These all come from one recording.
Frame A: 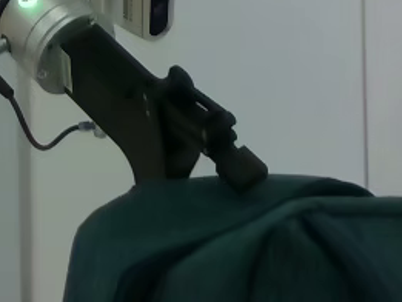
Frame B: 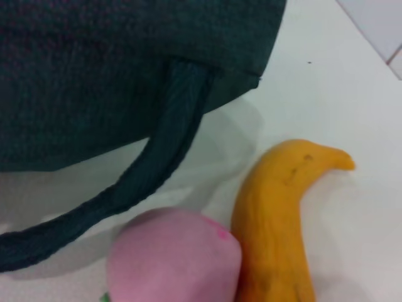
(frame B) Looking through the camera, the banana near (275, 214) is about 0.205 m away.
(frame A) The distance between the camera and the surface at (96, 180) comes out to 1.297 m.
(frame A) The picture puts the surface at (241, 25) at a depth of 0.981 m.
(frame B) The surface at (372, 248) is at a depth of 0.247 m.
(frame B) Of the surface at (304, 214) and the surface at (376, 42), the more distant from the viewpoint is the surface at (376, 42).
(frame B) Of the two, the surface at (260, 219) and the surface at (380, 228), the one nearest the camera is the surface at (260, 219).
